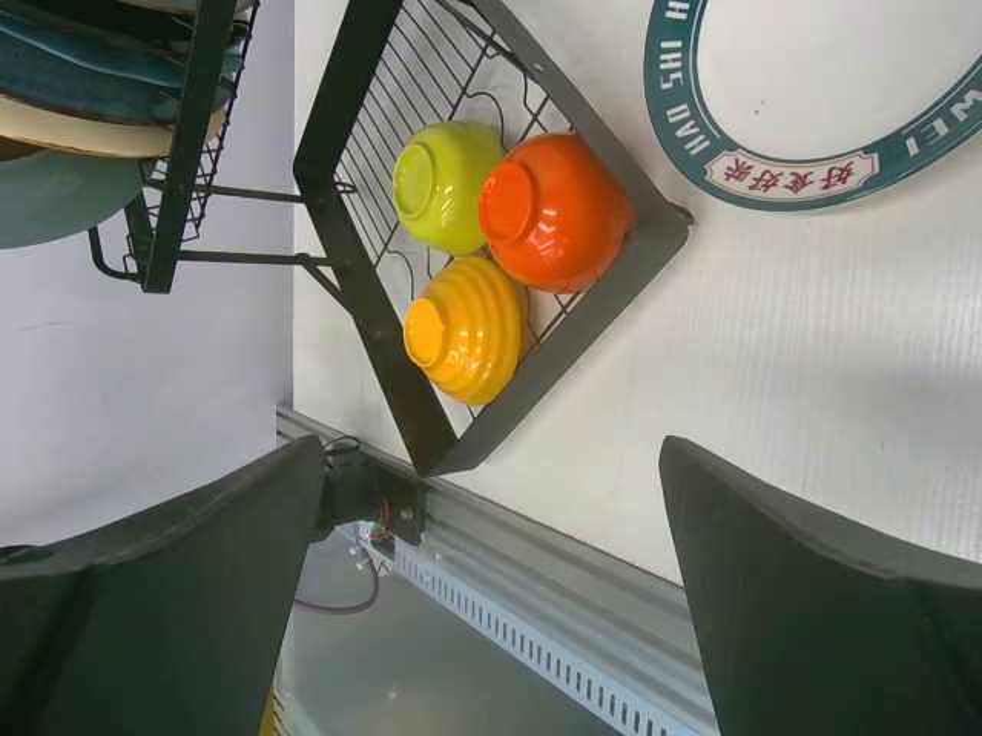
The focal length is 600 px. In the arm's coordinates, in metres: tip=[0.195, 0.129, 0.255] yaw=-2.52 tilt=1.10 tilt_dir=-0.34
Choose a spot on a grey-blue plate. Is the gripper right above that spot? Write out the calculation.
Grey-blue plate: at (56, 195)
Spot straight below the gripper: (848, 387)
Error right in the image ~ -0.339 m
Error up in the image ~ 0.114 m
Image right, in the arm's axes = (cos(yaw), sin(yaw)) = (cos(-2.52), sin(-2.52)) = (-0.813, -0.582)
Image up, in the arm's axes = (-sin(yaw), cos(yaw)) = (0.582, -0.813)
Move = error right * image right + error up * image up = -0.339 * (-0.813, -0.582) + 0.114 * (0.582, -0.813) = (0.342, 0.105) m
New position = tip + move = (0.195, 0.129) + (0.342, 0.105) = (0.537, 0.234) m
Distance to move = sqrt(0.342**2 + 0.105**2) = 0.358 m
Lined up (within 0.02 m)? 0.358 >= 0.02, so no
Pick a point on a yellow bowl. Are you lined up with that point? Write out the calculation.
Yellow bowl: at (445, 164)
Spot straight below the gripper: (848, 387)
Error right in the image ~ -0.261 m
Error up in the image ~ 0.158 m
Image right, in the arm's axes = (cos(yaw), sin(yaw)) = (cos(-2.52), sin(-2.52)) = (-0.813, -0.582)
Image up, in the arm's axes = (-sin(yaw), cos(yaw)) = (0.582, -0.813)
Move = error right * image right + error up * image up = -0.261 * (-0.813, -0.582) + 0.158 * (0.582, -0.813) = (0.304, 0.023) m
New position = tip + move = (0.195, 0.129) + (0.304, 0.023) = (0.499, 0.152) m
Distance to move = sqrt(0.304**2 + 0.023**2) = 0.305 m
Lined up (within 0.02 m)? 0.305 >= 0.02, so no
